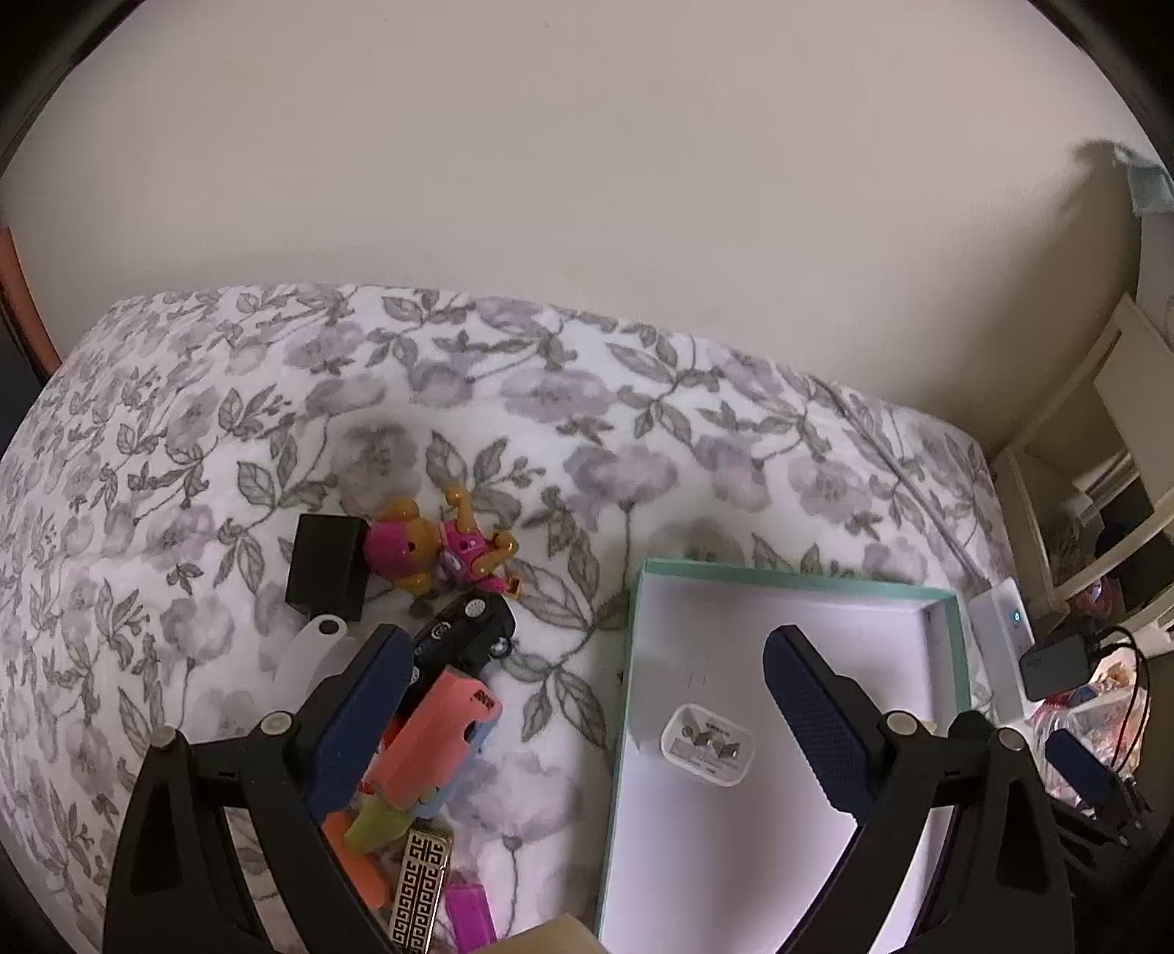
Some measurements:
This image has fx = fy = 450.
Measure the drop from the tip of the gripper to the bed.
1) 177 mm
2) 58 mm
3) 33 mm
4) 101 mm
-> 4
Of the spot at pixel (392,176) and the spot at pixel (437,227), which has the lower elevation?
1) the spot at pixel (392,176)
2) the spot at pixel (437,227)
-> 2
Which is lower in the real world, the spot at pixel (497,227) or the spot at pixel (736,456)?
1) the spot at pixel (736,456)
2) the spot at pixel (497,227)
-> 1
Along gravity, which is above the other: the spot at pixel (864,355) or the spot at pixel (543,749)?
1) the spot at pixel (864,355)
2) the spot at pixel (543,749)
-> 1
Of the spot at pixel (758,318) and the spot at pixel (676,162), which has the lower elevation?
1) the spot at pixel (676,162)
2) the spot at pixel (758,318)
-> 2
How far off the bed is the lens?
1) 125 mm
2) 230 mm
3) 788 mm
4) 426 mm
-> 2
